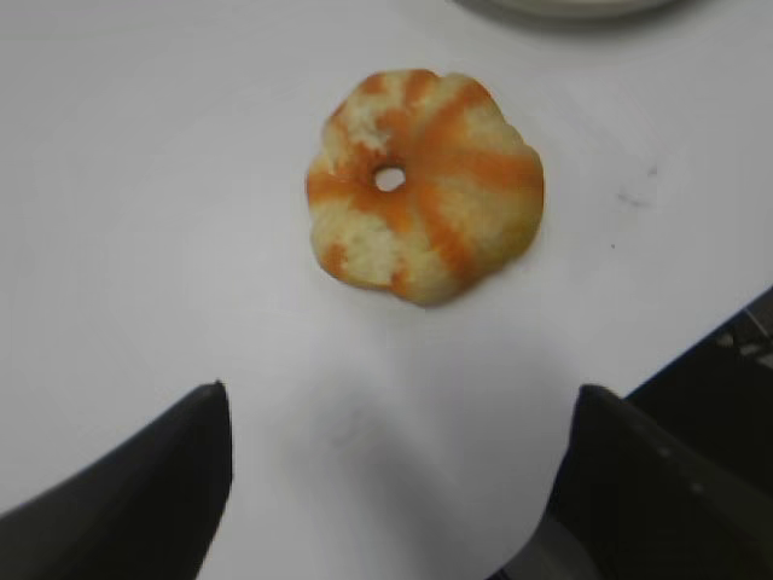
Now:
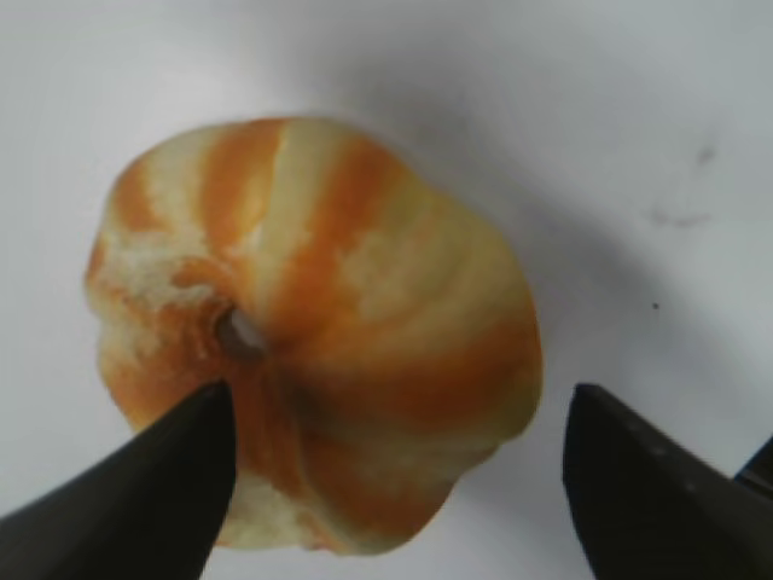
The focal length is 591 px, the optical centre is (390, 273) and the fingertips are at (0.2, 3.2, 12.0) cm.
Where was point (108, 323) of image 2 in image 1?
[326, 146]
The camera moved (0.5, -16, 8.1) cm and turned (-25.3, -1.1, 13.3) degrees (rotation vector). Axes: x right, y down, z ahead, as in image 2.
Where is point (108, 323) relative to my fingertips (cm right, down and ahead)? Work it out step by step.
Same point in image 1: (326, 146)
Lens distortion: small
Corrected for the turn = (326, 146) rotated by (25.3, 1.1, -13.3) degrees = (256, -152)
Disparity in y = -152 - 323 = -475 px
Pixels from centre = -152 - 273 = -425 px
Depth = (focal length × move down - pixels from centre × move ahead) / disparity = (591 × (-16) - (-425) × 8.1) / (-475) = (-9456 - (-3442.5)) / (-475) = -6013.5 / (-475) = 12.7 cm
Right of the camera = (x - centre x) × depth / focal length = (108 - 390) × 12.7 / 591 = -6.1 cm
Down from the camera = (y - centre y) × depth / focal length = (323 - 273) × 12.7 / 591 = 1.1 cm
From the fingertips = (right, down, depth) - fingertips = (-6.1, 1.1, 12.7) - (0.2, 3.2, 12.0) = (-6.3, -2.1, 0.7) cm
If I closed now, would that point be between the fingertips? no
